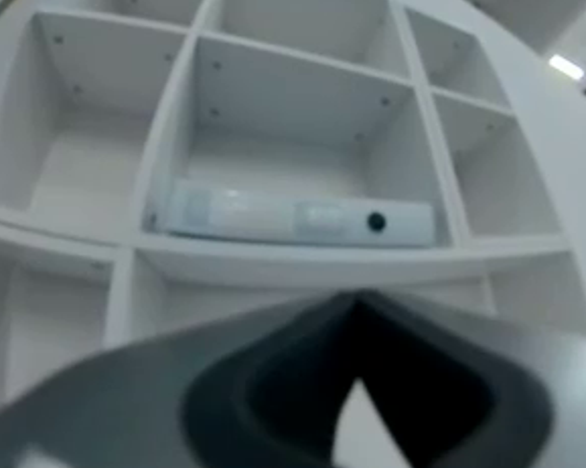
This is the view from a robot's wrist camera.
Query: How far off is point x=534, y=35 from whoever took this picture?
Result: Its depth is about 132.4 inches.
Query: Which is closer: point x=412, y=266, point x=552, y=167?
Result: Going with point x=412, y=266.
Query: Depth-wise, which is further back, point x=491, y=132 or point x=422, y=7?
Result: Point x=422, y=7 is further away.
Query: Along the camera's optical axis, how much farther is point x=449, y=11 than point x=284, y=327?
Result: Around 41.0 inches, I think.
